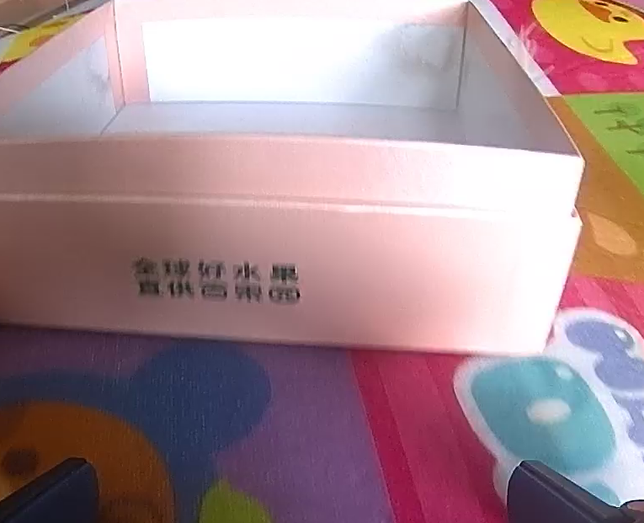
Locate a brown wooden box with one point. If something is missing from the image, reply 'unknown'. unknown
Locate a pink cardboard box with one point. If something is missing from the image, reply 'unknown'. (251,274)
